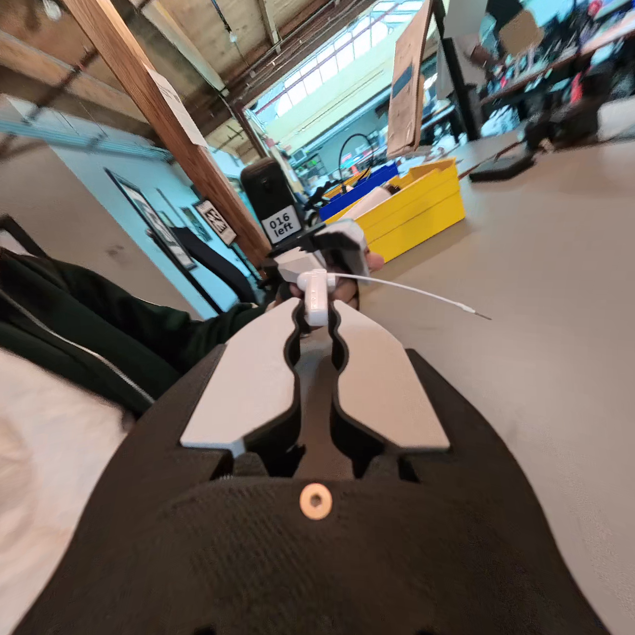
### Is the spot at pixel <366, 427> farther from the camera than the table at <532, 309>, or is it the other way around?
That's the table at <532, 309>.

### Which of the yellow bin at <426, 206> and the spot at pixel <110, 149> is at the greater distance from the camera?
The spot at pixel <110, 149>, by depth.

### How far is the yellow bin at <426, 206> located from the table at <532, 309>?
Looks like 28.5 cm.

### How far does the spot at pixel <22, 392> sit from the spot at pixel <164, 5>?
The distance is about 487.9 cm.

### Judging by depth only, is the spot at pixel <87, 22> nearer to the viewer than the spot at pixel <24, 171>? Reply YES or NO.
YES.

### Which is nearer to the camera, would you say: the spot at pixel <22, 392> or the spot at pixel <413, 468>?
The spot at pixel <413, 468> is nearer.

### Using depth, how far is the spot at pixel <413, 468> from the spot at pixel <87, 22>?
I'd say 241.1 cm.

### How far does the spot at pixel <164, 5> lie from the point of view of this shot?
The spot at pixel <164, 5> sits about 307.7 cm away.

